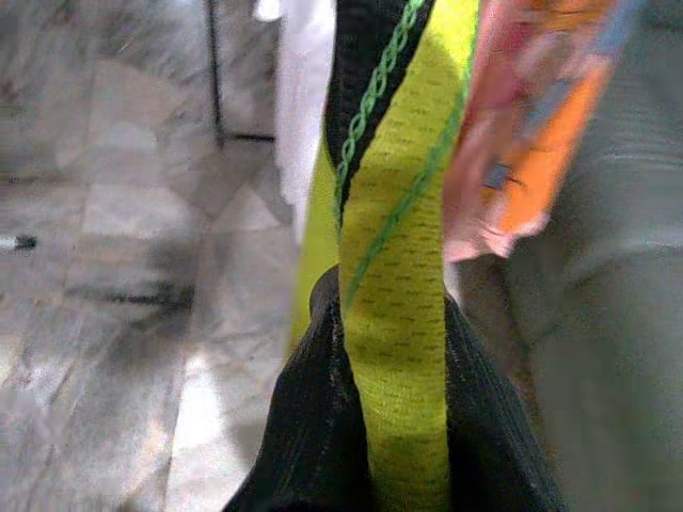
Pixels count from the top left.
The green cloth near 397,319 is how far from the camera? The depth is 5.5 cm.
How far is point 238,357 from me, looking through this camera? 84.3 cm or so.
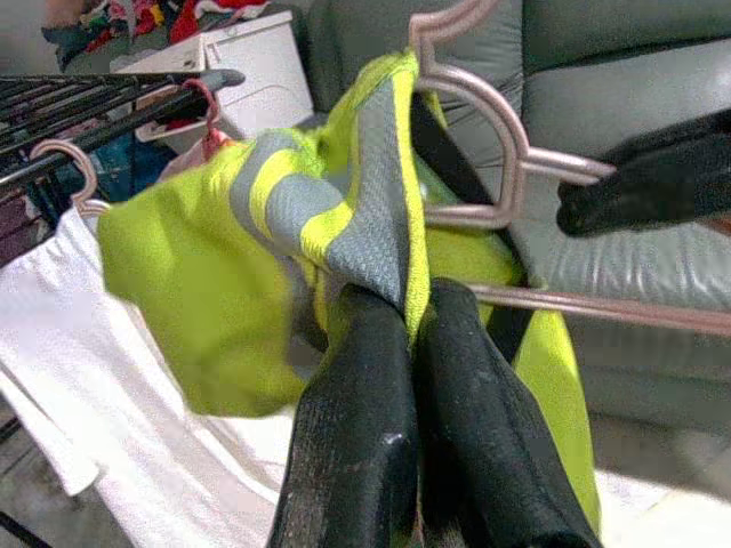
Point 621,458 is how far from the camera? The depth is 88.9 cm.
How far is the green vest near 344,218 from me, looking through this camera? 9.5 cm or so.
